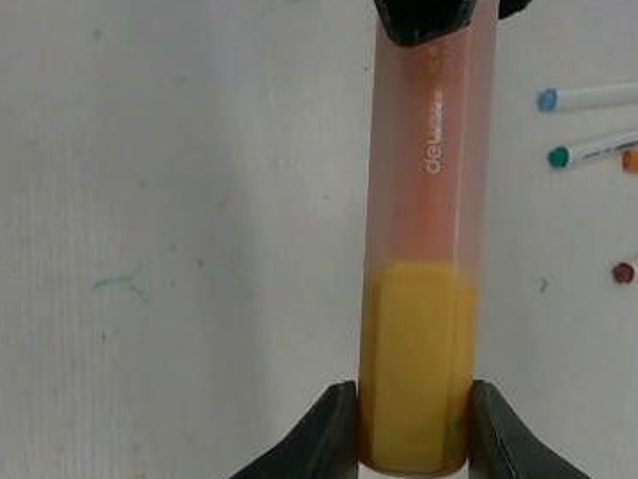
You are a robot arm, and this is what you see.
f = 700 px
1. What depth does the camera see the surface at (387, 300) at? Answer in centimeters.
13.0 cm
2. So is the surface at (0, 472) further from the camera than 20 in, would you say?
no
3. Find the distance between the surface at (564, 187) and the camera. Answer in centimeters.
39.9 cm
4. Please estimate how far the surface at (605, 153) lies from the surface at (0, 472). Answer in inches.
14.3 in
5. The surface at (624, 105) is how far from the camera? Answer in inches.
16.4 in
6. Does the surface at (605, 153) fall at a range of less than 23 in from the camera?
yes
